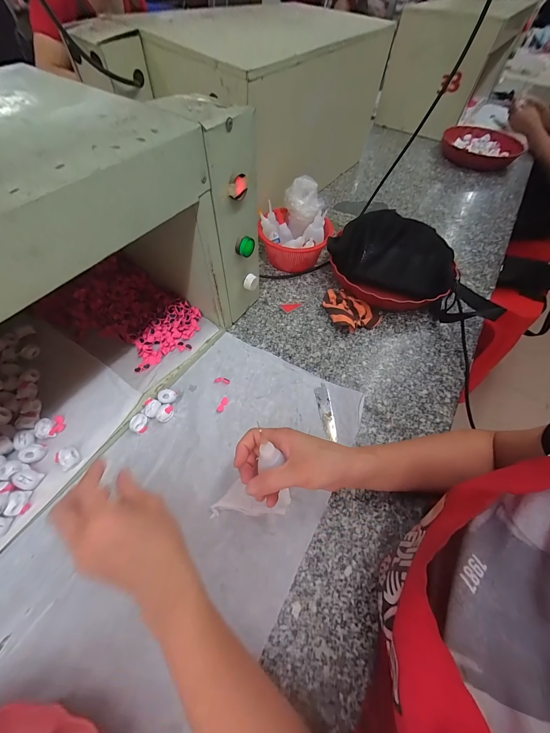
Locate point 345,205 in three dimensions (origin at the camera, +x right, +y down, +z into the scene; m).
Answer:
(0.192, -0.438, 0.743)

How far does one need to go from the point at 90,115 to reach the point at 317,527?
0.49 metres

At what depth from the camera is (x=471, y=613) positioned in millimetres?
172

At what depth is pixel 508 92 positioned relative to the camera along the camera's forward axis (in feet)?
4.76

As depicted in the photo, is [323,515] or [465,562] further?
[323,515]

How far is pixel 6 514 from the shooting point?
30.8cm

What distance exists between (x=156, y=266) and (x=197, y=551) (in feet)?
1.43

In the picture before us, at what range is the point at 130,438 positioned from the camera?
38.4 centimetres

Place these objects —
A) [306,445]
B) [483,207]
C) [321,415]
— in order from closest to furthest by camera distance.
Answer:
[306,445]
[321,415]
[483,207]

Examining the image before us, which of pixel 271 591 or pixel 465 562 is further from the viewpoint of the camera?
pixel 271 591

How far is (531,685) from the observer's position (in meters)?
0.14

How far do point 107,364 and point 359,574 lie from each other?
1.459ft

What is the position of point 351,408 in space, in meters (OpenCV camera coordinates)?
(0.116, 0.063, 0.413)

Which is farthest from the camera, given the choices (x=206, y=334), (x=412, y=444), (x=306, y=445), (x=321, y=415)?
(x=206, y=334)

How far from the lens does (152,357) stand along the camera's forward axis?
43.0 cm

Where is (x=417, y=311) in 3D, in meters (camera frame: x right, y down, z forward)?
(0.280, -0.108, 0.536)

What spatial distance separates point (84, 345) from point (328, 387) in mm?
397

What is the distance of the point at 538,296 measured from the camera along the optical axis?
0.97 metres

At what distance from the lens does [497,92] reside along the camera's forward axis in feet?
4.59

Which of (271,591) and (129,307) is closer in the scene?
(271,591)

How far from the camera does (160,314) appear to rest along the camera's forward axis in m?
0.46

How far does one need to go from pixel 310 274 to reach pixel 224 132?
0.33 m

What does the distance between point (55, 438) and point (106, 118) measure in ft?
1.21
